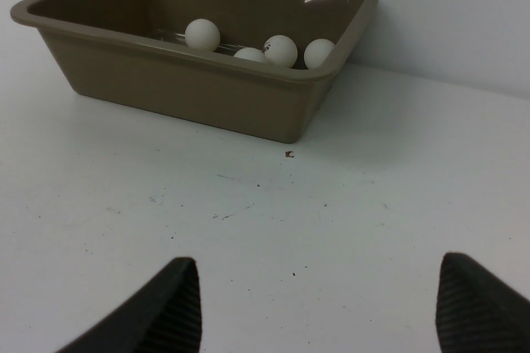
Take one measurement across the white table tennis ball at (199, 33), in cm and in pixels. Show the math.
Actual size ≈ 3.9 cm
Opposite edges: (185, 31), (219, 37)
Size in pixels = sqrt((219 - 185)^2 + (37 - 31)^2) = 35 px
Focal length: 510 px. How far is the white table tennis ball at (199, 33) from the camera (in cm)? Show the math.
Depth = focal length * actual size / size in pixels = 510 * 3.9 / 35 = 56.8 cm
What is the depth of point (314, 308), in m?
0.34
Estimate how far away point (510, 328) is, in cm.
8.3
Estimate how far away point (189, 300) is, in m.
0.11
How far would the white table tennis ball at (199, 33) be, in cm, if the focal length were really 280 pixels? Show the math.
Depth = focal length * actual size / size in pixels = 280 * 3.9 / 35 = 31.2 cm
